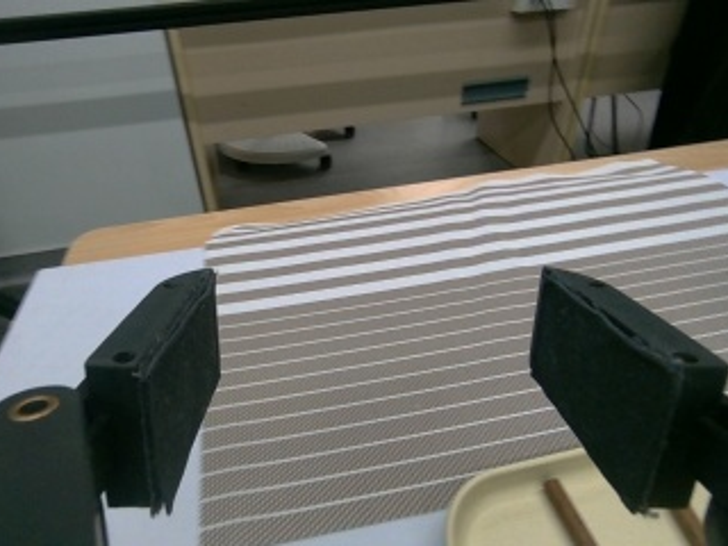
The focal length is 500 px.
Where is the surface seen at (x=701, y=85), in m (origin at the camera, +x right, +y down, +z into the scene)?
(0.853, -0.477, 1.316)

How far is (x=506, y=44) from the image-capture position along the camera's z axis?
4.659 feet

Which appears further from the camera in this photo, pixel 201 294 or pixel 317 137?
pixel 317 137

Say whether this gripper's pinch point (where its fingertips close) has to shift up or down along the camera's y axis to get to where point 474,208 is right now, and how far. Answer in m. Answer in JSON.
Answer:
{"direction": "up", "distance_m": 0.062}

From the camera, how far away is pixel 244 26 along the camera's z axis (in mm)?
1206

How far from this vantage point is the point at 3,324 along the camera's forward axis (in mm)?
1184

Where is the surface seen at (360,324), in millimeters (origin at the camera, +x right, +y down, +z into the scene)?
(-3, 32, 308)

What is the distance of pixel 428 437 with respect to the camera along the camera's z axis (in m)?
0.241

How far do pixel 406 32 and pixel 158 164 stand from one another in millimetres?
763

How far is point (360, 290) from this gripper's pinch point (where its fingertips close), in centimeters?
22.3

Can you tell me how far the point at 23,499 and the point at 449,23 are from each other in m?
1.492

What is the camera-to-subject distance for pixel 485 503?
8.26 inches

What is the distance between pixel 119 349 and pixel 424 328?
24.7cm

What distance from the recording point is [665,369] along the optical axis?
72mm

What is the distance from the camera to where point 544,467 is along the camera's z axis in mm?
217

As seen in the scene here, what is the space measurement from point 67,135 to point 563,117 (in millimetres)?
1455

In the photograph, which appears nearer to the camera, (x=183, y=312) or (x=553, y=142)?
(x=183, y=312)

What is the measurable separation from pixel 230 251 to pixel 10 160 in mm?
1204

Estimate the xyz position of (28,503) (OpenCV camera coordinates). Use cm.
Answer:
(-3.4, 2.3, 4.7)

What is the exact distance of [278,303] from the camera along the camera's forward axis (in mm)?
325

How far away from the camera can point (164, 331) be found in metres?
0.075

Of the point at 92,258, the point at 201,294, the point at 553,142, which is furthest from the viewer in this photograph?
the point at 553,142

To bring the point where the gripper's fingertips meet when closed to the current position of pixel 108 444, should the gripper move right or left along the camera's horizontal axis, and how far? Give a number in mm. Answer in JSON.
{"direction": "left", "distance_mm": 36}

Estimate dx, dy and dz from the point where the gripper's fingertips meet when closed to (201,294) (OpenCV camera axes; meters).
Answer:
(-0.031, -0.003, -0.024)

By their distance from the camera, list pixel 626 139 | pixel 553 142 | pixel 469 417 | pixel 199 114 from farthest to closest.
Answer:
pixel 626 139 → pixel 553 142 → pixel 199 114 → pixel 469 417

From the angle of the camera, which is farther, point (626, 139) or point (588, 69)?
point (626, 139)

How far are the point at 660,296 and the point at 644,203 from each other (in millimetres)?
131
